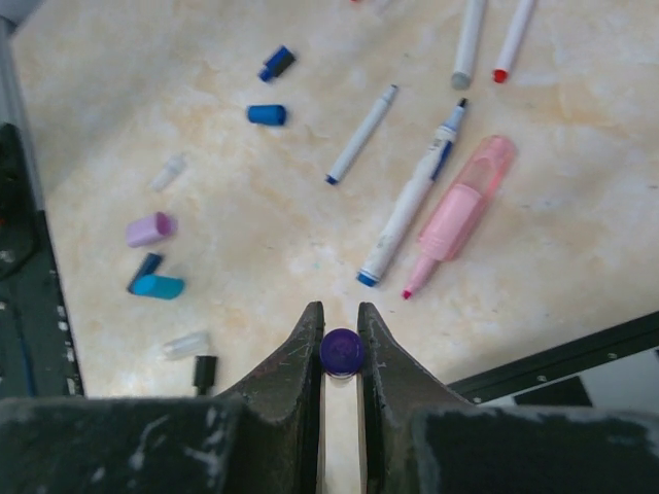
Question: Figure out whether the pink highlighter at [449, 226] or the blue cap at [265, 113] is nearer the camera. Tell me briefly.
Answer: The pink highlighter, by the look of it.

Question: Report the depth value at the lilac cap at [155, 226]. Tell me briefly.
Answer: 37.9 cm, roughly.

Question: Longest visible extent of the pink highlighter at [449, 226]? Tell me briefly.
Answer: around 11.7 cm

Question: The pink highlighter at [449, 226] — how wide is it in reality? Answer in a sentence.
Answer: I'd estimate 2.7 cm.

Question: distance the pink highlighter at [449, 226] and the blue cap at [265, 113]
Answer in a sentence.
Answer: I'd say 18.2 cm.

